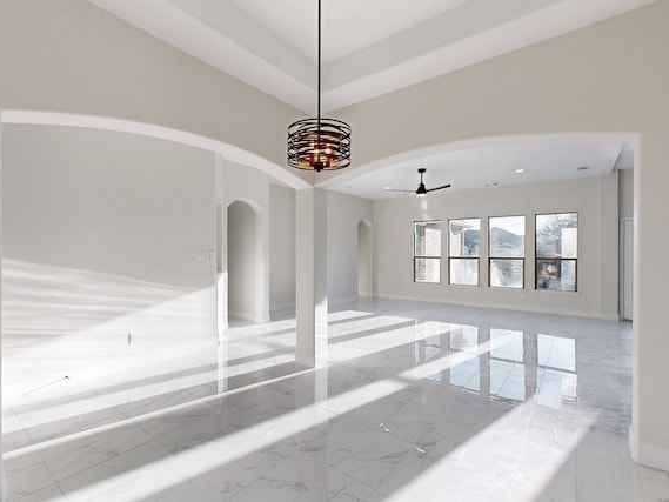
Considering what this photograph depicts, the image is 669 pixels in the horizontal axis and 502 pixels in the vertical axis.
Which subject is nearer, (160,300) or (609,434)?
(609,434)

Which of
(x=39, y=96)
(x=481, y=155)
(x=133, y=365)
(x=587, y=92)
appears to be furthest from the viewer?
(x=481, y=155)

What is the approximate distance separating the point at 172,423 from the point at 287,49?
3541 mm

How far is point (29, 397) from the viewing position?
3516mm

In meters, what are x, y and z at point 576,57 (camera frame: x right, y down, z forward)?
(1.84, -1.48, 2.75)

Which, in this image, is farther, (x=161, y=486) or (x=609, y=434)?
(x=609, y=434)

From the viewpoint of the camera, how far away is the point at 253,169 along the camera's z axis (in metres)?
6.96

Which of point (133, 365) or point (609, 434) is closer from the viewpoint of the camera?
point (609, 434)

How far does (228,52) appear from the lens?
3.08m

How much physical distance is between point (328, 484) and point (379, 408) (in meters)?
1.19

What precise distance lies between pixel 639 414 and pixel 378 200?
8.92m

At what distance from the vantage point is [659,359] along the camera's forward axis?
8.03ft

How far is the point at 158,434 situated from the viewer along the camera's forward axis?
283 cm

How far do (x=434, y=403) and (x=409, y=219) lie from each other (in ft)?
24.5

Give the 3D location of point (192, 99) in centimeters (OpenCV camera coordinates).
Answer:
(-121, -129, 305)

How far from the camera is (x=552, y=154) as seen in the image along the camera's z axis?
19.7ft

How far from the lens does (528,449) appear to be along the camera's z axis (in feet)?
8.63

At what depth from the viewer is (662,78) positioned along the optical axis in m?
2.45

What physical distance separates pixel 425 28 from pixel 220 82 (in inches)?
74.3

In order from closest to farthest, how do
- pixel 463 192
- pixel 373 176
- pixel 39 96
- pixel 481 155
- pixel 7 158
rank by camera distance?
pixel 39 96 < pixel 7 158 < pixel 481 155 < pixel 373 176 < pixel 463 192

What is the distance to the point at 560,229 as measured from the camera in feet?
27.4

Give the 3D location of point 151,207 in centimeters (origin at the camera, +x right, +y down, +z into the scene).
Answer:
(-237, -56, 464)

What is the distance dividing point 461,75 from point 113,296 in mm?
4489
